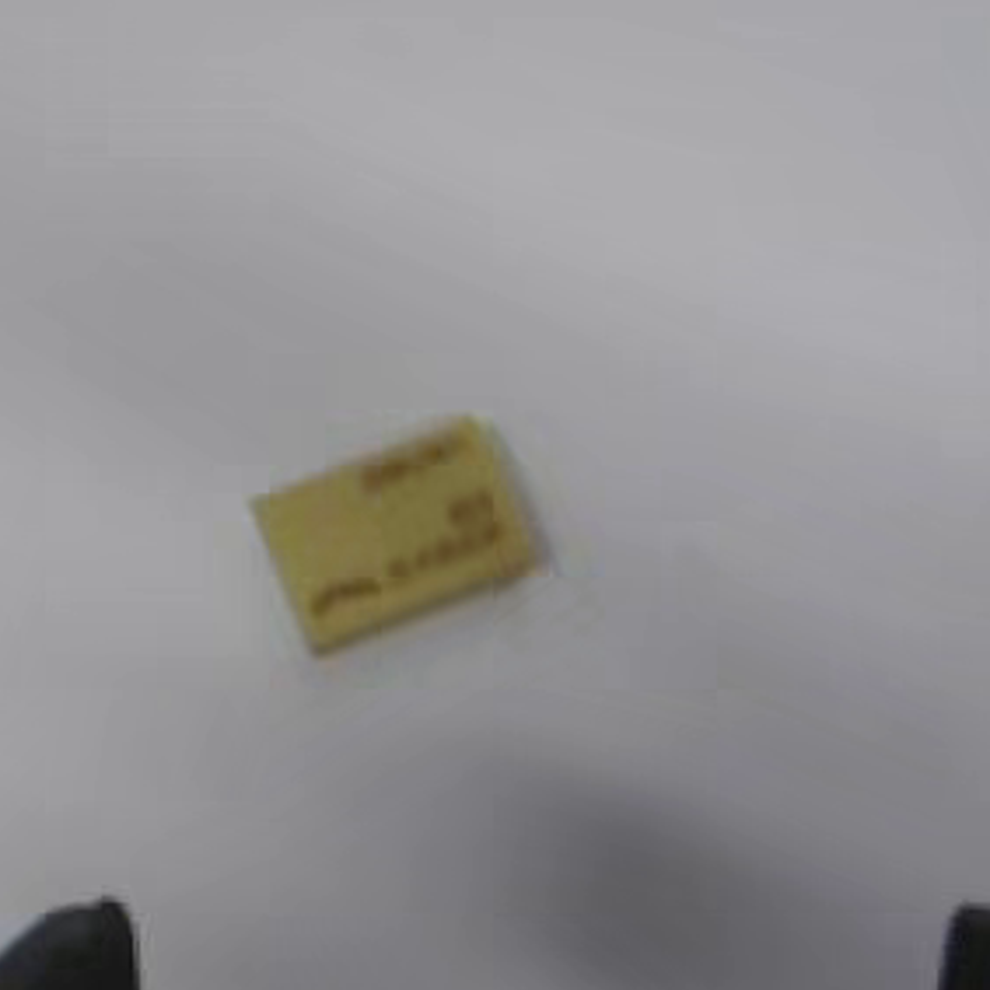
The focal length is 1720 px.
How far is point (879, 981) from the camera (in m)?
0.221
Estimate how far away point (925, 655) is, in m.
0.228
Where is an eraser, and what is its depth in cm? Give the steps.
Pixel: (397, 536)
Edges: (278, 583), (521, 485)
Span in the image = √((521 - 278)² + (583 - 485)²) = 262 px
True span ≈ 3.4 cm
Depth = focal length × true span / span in the image = 1720 × 3.4 / 262 = 22.3 cm
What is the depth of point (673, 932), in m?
0.220
